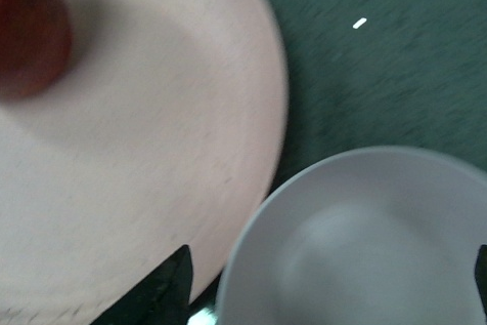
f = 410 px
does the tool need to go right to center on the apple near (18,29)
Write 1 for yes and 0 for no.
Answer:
0
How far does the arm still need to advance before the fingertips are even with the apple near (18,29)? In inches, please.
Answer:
Roughly 3.8 inches.
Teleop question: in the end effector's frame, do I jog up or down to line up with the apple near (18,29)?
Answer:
Up.
